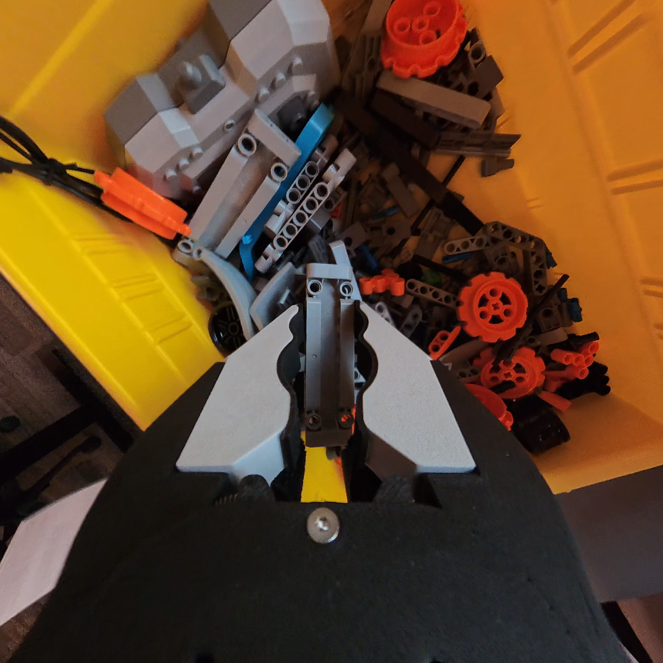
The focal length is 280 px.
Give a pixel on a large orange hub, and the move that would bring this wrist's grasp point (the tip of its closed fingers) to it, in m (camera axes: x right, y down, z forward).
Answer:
(423, 36), offset (0.042, -0.117, -0.029)

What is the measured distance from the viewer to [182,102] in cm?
10.7

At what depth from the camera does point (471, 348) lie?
170mm

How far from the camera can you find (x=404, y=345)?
101mm

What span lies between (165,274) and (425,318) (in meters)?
0.151

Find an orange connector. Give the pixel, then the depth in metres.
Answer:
(140, 202), 0.114 metres

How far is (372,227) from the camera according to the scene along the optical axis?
6.23 inches

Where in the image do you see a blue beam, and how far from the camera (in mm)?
(300, 162), 133 mm

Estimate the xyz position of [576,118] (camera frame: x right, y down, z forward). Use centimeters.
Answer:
(9.5, -8.2, 10.8)

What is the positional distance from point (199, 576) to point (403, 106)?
186 mm

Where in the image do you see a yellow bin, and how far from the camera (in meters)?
(97, 287), 0.117 meters

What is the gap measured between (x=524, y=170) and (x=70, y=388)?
5.205ft

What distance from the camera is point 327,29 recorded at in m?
0.102

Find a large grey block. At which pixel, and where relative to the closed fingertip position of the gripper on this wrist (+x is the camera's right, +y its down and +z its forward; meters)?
(222, 97), offset (-0.041, -0.075, -0.047)

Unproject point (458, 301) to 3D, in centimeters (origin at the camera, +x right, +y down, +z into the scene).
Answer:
(7.3, -1.7, 16.1)

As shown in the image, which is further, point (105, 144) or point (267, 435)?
point (105, 144)

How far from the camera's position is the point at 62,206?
118 millimetres

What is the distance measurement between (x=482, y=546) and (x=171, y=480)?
63 mm

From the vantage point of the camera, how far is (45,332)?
1.102 meters

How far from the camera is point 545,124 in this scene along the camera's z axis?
0.120 metres

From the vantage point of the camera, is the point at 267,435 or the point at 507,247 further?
the point at 507,247

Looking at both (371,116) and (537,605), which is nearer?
(537,605)
